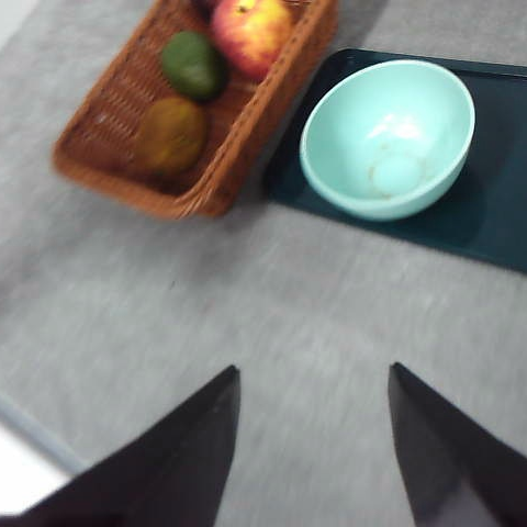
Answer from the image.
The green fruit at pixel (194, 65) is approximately 64 millimeters in width.
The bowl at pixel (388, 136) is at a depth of 396 millimeters.
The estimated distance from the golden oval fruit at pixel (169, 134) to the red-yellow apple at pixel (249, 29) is 113 millimeters.
